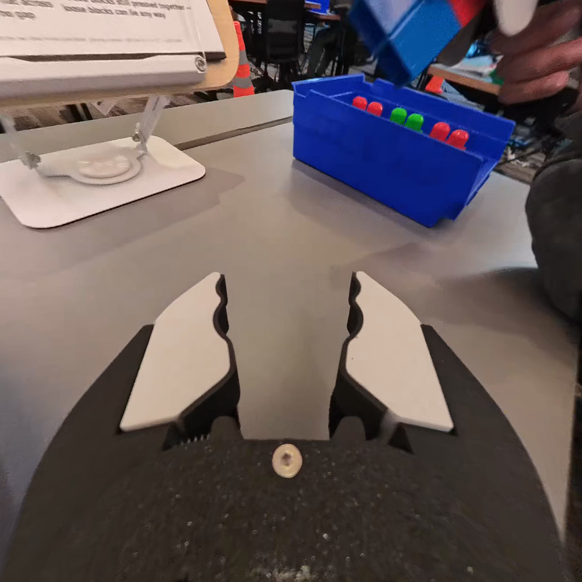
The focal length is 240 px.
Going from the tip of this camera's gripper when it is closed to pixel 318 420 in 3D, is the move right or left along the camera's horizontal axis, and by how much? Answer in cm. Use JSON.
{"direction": "right", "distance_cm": 2.2}

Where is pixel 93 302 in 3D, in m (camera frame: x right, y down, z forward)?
(-0.175, 0.010, 0.216)

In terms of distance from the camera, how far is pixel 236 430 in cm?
5.7

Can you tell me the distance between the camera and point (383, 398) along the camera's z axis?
0.064m

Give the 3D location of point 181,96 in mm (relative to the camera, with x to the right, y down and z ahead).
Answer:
(-1159, -2056, 2582)

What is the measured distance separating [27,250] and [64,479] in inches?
11.81

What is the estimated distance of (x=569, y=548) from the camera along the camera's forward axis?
16.9 centimetres

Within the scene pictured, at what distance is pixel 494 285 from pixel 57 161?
0.592 m

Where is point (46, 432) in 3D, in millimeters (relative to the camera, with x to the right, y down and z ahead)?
(-157, 90, 156)

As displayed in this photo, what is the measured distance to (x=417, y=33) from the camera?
0.162 metres

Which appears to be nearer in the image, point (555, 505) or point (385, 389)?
point (385, 389)

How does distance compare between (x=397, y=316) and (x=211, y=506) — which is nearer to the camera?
(x=211, y=506)

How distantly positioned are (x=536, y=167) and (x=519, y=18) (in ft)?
11.702

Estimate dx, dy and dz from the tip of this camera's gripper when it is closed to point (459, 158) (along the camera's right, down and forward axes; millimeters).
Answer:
(191, -140, 132)

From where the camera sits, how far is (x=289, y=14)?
2.219m

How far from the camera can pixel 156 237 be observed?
276mm

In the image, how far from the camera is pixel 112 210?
29.5cm

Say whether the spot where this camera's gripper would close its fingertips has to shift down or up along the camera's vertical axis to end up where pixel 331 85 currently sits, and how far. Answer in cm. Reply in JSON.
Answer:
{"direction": "up", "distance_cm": 34.2}

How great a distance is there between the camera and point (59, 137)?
1.266 ft

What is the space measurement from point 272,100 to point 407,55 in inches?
22.80

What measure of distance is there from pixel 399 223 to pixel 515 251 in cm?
16.6

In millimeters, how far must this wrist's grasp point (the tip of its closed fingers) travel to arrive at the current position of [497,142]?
471

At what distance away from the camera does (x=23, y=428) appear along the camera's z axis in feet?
0.512

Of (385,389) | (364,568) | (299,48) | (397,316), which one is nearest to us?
(364,568)

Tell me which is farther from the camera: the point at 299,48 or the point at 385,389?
the point at 299,48

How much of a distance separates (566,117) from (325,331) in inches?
10.61

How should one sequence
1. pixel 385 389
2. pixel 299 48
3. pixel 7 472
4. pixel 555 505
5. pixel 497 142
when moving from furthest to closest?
pixel 299 48, pixel 497 142, pixel 555 505, pixel 7 472, pixel 385 389
